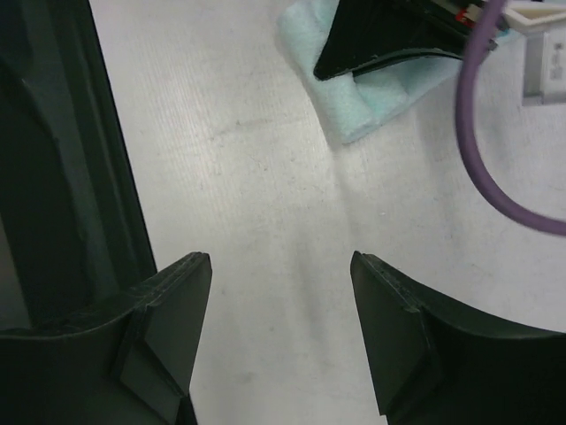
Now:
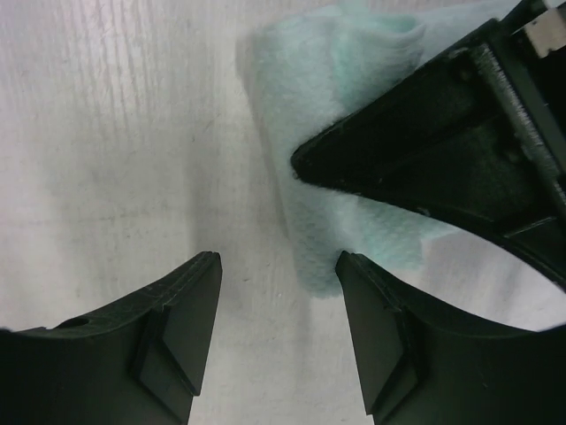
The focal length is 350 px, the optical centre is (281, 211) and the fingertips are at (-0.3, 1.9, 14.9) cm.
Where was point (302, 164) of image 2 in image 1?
[318, 71]
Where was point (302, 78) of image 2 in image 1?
[302, 24]
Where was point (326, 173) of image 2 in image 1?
[329, 68]
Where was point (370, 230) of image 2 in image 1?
[371, 95]
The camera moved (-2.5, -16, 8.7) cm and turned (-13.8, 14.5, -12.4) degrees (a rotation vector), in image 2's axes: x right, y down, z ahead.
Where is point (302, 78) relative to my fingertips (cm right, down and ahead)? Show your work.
Same point in image 1: (302, 24)
Lens distortion: small
Without the rotation = (302, 24) rotated by (13.8, -14.5, 12.4) degrees = (266, -102)
Parallax in y = -102 − 78 = -180 px
Pixels from centre = -102 − 211 = -313 px
Depth = (focal length × move down − pixels from centre × move ahead) ÷ parallax = (350 × (-16) − (-313) × 8.7) ÷ (-180) = (-5600 − (-2723.1)) ÷ (-180) = -2876.9 ÷ (-180) = 16.0 cm
Right of the camera = (x − centre x) × depth ÷ focal length = (302 − 281) × 16.0 ÷ 350 = 1.0 cm
Down from the camera = (y − centre y) × depth ÷ focal length = (78 − 211) × 16.0 ÷ 350 = -6.1 cm
Offset = (right, down, depth) − fingertips = (1.0, -6.1, 16.0) − (-0.3, 1.9, 14.9) = (1.3, -8.0, 1.1) cm
Between the fingers? no
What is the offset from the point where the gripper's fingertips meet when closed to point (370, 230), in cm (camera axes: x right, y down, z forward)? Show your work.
Same point in image 1: (371, 95)
Lens distortion: small
Without the rotation = (371, 95) rotated by (13.8, -14.5, 12.4) degrees = (319, 14)
Parallax in y = 14 − 230 = -216 px
Pixels from centre = 14 − 211 = -197 px
Depth = (focal length × move down − pixels from centre × move ahead) ÷ parallax = (350 × (-16) − (-197) × 8.7) ÷ (-216) = (-5600 − (-1713.9)) ÷ (-216) = -3886.1 ÷ (-216) = 18.0 cm
Right of the camera = (x − centre x) × depth ÷ focal length = (370 − 281) × 18.0 ÷ 350 = 4.6 cm
Down from the camera = (y − centre y) × depth ÷ focal length = (230 − 211) × 18.0 ÷ 350 = 1.0 cm
Offset = (right, down, depth) − fingertips = (4.6, 1.0, 18.0) − (-0.3, 1.9, 14.9) = (4.9, -0.9, 3.1) cm
Between the fingers? no
